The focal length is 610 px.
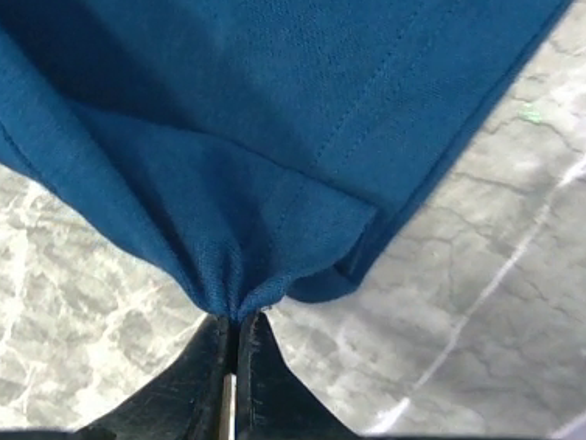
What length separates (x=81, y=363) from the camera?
204 millimetres

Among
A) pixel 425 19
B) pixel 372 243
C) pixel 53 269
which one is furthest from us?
pixel 53 269

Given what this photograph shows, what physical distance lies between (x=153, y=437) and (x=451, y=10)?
0.375 feet

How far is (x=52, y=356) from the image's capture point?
8.04 inches

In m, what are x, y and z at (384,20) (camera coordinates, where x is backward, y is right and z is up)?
(-0.145, 0.021, 0.046)

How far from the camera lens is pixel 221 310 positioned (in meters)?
0.144

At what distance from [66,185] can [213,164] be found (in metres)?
0.039

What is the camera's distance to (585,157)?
0.153m

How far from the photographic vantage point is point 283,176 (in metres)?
0.160

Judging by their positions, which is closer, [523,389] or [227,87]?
[227,87]

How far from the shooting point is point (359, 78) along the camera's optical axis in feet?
0.494

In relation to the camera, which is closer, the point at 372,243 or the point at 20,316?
the point at 372,243

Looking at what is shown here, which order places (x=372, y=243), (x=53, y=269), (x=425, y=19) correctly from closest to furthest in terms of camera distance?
(x=425, y=19)
(x=372, y=243)
(x=53, y=269)

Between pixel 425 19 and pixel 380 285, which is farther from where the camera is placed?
pixel 380 285

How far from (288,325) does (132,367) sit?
2.26 inches

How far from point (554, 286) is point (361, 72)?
7.8 cm

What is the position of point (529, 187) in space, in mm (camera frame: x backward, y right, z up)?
(-158, 59, 8)

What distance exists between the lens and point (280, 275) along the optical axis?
14.8 centimetres

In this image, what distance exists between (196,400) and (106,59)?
0.103 m

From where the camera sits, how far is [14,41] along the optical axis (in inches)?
6.15

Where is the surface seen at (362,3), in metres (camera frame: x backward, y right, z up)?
(-0.145, 0.016, 0.050)

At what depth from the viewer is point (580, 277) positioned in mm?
165

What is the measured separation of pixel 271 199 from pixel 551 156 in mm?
70
